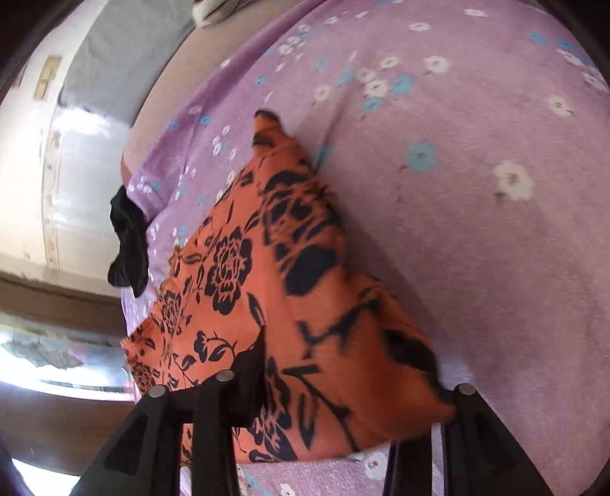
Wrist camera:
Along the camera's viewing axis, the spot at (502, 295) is 78 millimeters out.
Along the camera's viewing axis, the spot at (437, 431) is 82 millimeters out.
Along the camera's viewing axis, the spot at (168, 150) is 414 millimeters out.
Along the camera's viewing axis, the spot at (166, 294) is 298 millimeters out.
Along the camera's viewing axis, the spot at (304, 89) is 216 millimeters out.
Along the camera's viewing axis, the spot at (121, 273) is 531 millimeters out.
